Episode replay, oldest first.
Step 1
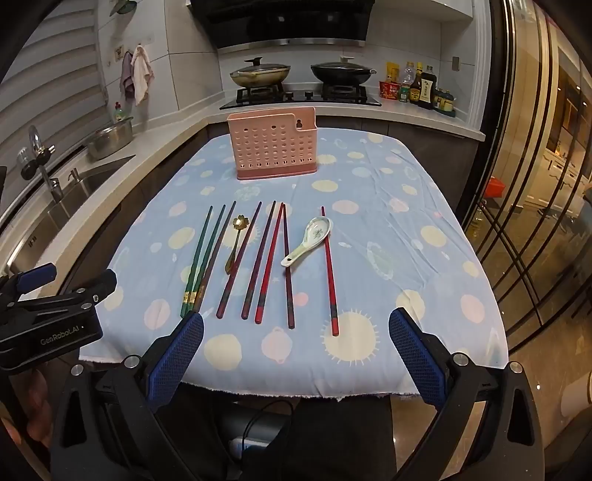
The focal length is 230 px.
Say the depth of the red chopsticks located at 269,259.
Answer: 33.1 centimetres.
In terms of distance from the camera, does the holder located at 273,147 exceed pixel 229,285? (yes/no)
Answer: Yes.
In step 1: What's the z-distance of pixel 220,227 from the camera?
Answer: 38.7 centimetres.
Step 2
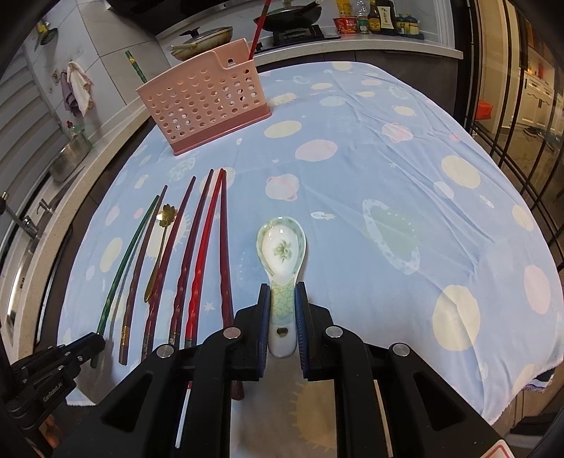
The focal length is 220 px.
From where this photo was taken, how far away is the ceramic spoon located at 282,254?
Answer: 14.9 centimetres.
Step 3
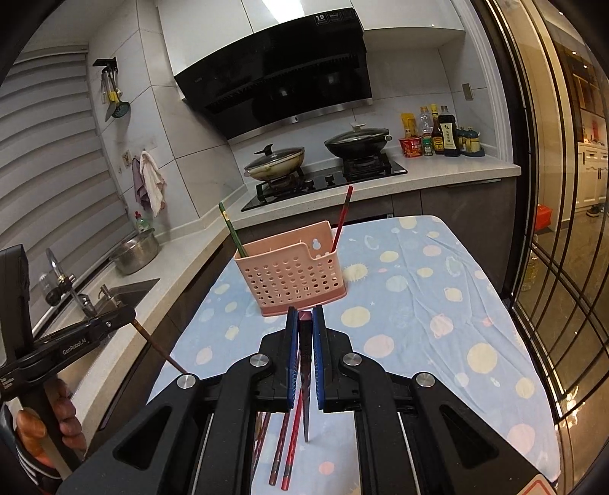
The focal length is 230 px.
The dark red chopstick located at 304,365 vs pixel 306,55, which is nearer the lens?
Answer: The dark red chopstick located at 304,365.
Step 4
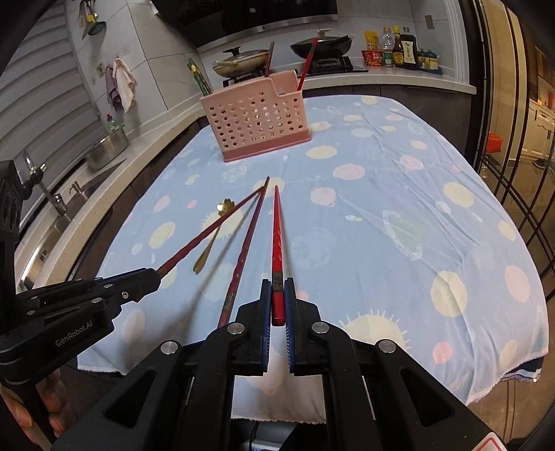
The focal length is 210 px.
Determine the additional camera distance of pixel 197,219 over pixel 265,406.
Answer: 18.7 centimetres.
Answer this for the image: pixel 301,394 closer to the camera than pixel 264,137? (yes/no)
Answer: Yes.
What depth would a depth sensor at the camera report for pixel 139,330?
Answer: 19.2 centimetres.
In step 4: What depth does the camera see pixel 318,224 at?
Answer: 24.4 centimetres.
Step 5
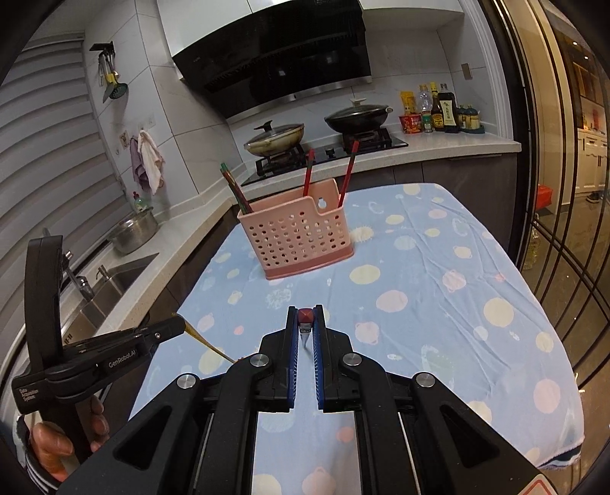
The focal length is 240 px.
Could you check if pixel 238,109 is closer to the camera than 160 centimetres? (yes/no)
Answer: Yes.
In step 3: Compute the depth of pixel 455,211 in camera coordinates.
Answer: 82.7 centimetres.
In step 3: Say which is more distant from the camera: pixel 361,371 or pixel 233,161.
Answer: Pixel 233,161.
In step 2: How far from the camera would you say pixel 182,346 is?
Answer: 14.2 centimetres.
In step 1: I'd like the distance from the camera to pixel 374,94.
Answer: 112.4 centimetres.
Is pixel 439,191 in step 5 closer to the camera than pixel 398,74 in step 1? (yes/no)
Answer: Yes.
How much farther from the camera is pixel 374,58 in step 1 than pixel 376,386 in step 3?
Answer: 93.7 centimetres.
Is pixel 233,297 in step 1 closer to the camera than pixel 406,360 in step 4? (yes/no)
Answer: No.
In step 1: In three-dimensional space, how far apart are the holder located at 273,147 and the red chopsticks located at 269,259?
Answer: 26.0 centimetres.
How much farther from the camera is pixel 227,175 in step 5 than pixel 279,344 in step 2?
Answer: 30.6 centimetres.
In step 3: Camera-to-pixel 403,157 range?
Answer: 115.1 centimetres.
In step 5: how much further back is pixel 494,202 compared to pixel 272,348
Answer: 72.6 centimetres.
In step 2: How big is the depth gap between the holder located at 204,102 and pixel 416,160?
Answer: 8.1 centimetres.
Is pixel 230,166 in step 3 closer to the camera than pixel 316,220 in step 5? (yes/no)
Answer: No.
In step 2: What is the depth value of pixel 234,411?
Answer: 10.8 centimetres.
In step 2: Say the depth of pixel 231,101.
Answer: 29.1 centimetres.
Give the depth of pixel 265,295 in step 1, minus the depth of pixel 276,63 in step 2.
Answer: -31.0 centimetres.
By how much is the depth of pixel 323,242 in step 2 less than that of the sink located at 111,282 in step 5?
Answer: 55.2 centimetres.
